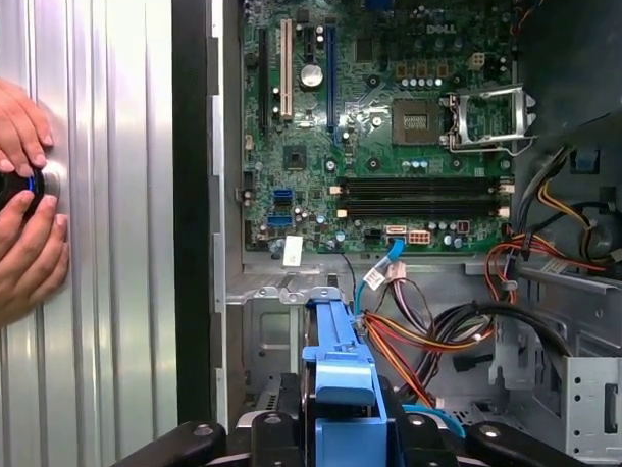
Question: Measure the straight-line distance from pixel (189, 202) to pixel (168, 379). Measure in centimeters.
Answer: 25.9

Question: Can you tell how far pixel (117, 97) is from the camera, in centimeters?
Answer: 39.8

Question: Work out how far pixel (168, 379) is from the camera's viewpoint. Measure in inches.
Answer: 15.9

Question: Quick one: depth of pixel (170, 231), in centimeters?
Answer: 40.0

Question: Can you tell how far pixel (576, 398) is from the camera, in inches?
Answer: 8.7

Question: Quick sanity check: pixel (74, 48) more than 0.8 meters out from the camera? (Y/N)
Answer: N.

